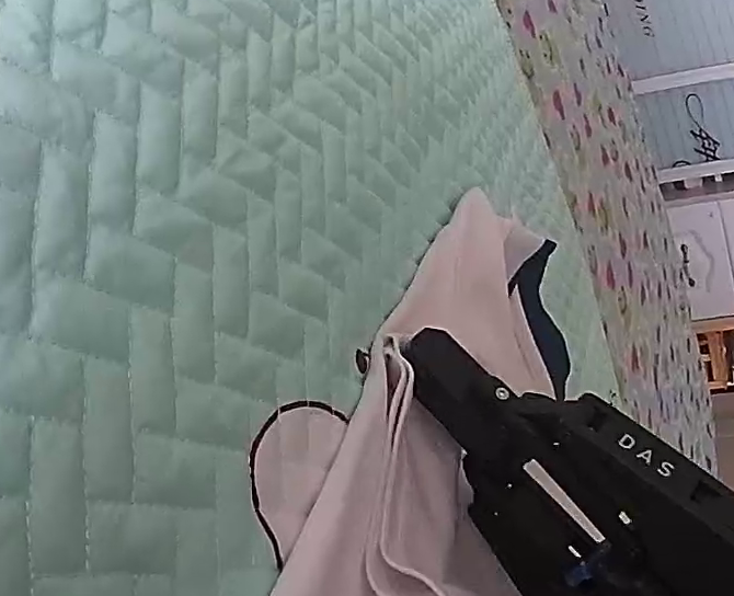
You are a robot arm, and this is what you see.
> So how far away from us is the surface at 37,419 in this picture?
147 millimetres
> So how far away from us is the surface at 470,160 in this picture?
420 millimetres
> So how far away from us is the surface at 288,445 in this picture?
222 millimetres
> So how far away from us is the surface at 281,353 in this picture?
228 millimetres
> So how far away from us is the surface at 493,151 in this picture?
464 millimetres
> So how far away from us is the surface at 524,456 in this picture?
274 millimetres
